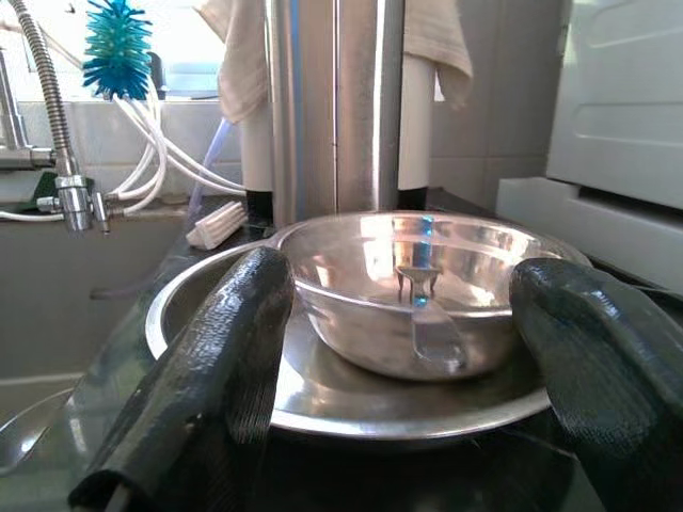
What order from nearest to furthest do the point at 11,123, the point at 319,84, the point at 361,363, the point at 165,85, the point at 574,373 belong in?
1. the point at 574,373
2. the point at 361,363
3. the point at 319,84
4. the point at 11,123
5. the point at 165,85

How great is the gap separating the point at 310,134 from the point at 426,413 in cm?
23.8

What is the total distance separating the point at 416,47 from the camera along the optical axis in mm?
427

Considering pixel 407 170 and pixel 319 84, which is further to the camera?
pixel 407 170

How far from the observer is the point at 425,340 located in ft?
0.535

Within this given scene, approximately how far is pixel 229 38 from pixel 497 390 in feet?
1.280

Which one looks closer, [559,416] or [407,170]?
[559,416]

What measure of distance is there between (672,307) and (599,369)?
0.264 metres

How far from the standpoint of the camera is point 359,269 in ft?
0.837

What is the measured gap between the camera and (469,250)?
0.245 m

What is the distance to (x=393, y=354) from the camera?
17.5cm

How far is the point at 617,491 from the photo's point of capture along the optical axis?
66 mm

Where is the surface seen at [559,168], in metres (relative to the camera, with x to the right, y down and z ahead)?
(0.240, -0.091, 0.472)

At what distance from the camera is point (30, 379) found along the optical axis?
1.823 ft

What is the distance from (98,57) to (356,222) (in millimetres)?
303

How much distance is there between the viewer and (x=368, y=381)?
0.633 feet

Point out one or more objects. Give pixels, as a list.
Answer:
- plate (321, 400)
- fork (427, 314)

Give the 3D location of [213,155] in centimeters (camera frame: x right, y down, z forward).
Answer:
(-16.0, -11.8, 53.4)
